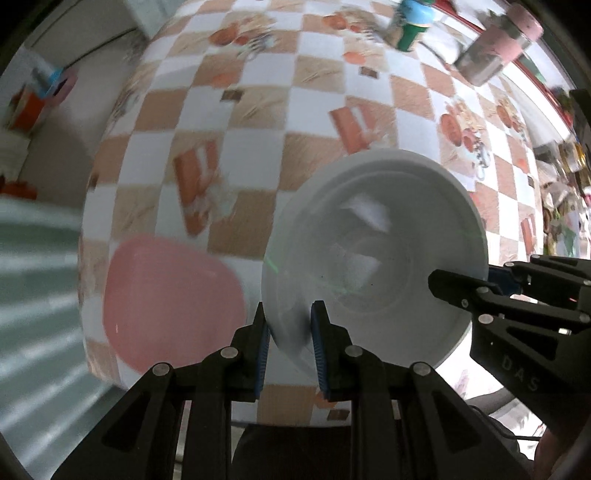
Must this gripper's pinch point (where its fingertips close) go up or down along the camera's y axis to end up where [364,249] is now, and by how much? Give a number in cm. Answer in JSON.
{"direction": "up", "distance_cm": 3.6}

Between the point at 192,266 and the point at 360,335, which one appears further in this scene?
the point at 192,266

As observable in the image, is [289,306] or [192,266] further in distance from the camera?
[192,266]

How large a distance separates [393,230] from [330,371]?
10.9 cm

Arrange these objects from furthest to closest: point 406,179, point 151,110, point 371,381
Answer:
1. point 151,110
2. point 406,179
3. point 371,381

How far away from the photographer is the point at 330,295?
5.88 inches

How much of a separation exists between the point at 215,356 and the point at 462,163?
1.062ft

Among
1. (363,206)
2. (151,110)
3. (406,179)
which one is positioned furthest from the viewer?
(151,110)

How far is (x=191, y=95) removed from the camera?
201 mm

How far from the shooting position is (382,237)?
14.8 centimetres

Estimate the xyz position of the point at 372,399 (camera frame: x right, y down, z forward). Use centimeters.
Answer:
(2.4, 4.3, 5.3)

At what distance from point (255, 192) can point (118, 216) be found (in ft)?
0.520

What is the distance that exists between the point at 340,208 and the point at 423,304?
9.1 cm

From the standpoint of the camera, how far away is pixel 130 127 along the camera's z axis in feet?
0.634

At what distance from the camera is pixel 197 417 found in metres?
0.046

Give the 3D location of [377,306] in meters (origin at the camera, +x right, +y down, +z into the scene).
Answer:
(0.063, 0.039, 0.152)

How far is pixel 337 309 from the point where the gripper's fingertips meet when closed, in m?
0.038

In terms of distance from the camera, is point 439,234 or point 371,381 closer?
point 371,381

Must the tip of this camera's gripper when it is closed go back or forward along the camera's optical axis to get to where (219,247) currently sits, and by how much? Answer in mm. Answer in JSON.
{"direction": "forward", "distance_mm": 75}

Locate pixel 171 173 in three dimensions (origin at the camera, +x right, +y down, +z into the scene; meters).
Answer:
(-0.123, -0.082, 0.202)

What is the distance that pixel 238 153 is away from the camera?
20.5 centimetres

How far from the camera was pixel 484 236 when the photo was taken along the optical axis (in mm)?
101

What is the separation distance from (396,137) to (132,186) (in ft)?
0.974

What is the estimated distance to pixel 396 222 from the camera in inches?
5.51

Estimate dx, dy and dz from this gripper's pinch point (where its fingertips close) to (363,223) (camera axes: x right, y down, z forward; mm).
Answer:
(48, -53, 12)

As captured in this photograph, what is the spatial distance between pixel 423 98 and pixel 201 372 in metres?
0.352

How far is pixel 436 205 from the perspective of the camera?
0.117m
